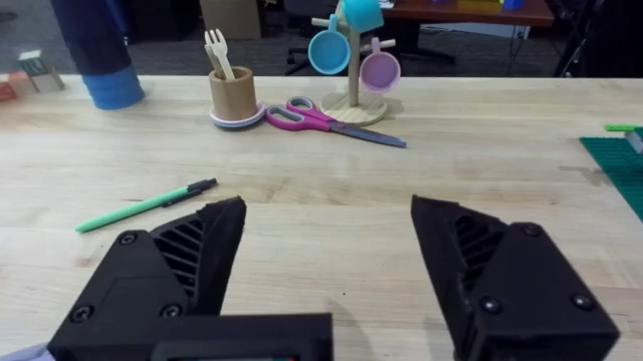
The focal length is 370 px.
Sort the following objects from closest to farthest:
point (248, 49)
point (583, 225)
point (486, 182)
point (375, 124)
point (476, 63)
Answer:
point (583, 225)
point (486, 182)
point (375, 124)
point (476, 63)
point (248, 49)

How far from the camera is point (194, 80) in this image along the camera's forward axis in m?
0.639

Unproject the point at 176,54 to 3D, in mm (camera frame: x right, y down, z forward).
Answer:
(-1240, -1002, 3043)

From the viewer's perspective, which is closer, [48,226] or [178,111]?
[48,226]

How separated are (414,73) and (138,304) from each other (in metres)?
2.703

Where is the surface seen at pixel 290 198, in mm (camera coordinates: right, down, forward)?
(-39, 26, 411)

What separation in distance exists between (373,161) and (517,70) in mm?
2640

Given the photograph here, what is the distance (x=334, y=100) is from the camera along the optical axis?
0.560 meters

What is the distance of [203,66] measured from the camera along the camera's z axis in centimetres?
283.8

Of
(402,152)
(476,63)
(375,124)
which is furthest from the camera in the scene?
(476,63)

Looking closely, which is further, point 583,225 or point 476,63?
point 476,63

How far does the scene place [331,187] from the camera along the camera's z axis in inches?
16.65

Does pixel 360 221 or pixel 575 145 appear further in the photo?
pixel 575 145

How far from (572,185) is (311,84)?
1.311 feet

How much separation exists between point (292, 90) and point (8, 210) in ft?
1.299

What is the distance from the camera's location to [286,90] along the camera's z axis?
1.970 feet

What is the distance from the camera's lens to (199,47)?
3.148 meters

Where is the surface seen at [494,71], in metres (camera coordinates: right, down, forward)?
(1.201, -0.741, 2.618)

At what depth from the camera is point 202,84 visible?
62.8 cm

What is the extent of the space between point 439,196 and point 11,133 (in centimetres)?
58.6

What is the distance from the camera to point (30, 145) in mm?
496

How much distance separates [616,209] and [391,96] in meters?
0.322

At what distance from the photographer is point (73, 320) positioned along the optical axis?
0.105 meters
